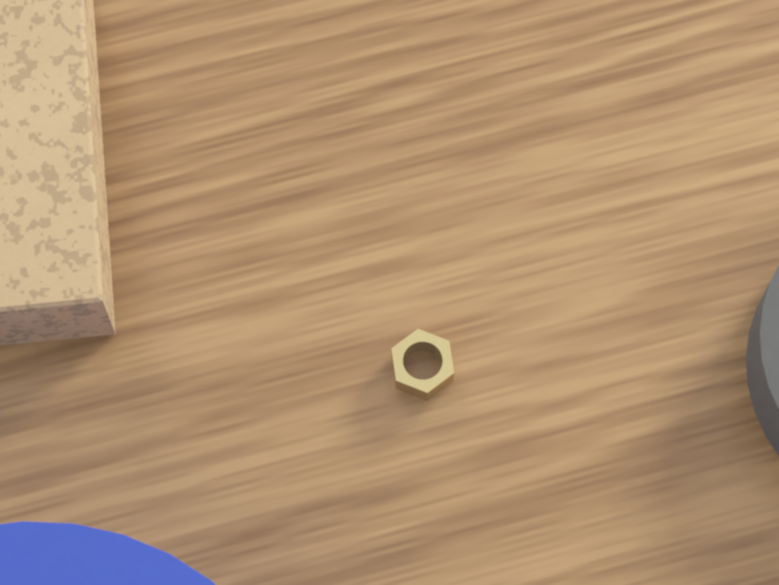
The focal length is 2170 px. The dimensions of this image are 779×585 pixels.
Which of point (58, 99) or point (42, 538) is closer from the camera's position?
point (42, 538)

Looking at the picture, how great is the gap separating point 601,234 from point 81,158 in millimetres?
118

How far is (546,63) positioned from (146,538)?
0.144 metres

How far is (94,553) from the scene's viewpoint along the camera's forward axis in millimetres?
419

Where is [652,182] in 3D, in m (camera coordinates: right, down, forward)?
(0.060, -0.025, 0.496)

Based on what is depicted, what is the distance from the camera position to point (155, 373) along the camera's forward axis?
0.481 meters

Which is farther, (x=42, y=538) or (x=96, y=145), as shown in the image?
(x=96, y=145)

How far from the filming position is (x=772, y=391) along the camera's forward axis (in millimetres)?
460

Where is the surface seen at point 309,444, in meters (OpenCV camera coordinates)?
(-0.018, 0.033, 0.476)

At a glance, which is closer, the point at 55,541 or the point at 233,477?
the point at 55,541

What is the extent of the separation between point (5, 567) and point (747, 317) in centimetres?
17.5

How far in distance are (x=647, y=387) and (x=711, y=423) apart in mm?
16

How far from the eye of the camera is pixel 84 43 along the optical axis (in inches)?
18.90

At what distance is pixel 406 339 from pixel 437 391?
0.013 m

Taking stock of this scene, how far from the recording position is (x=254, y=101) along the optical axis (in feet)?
1.646

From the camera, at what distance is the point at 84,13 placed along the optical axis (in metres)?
0.484

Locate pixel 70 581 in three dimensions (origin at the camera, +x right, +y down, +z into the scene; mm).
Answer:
(-61, 56, 417)

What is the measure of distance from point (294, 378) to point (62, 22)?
0.309ft

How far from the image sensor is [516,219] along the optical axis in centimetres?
49.3

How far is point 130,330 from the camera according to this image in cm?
48.4

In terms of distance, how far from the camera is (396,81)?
0.504 meters
